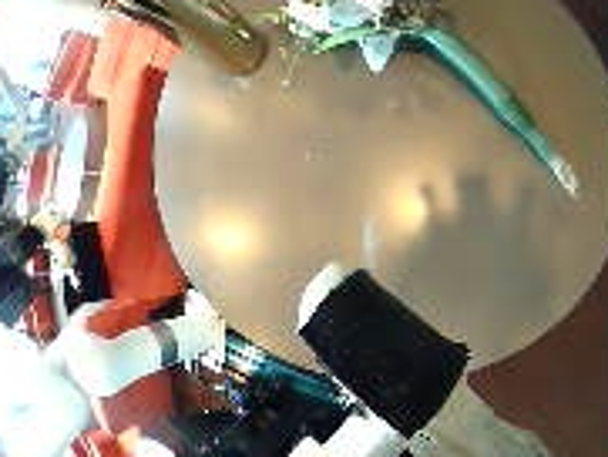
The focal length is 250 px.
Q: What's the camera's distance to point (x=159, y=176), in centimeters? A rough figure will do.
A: 54
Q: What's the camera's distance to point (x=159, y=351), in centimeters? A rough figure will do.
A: 39
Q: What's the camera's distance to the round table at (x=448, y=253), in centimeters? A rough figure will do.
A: 30
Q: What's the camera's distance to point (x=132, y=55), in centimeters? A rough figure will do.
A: 126
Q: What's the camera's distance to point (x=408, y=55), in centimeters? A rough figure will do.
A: 32
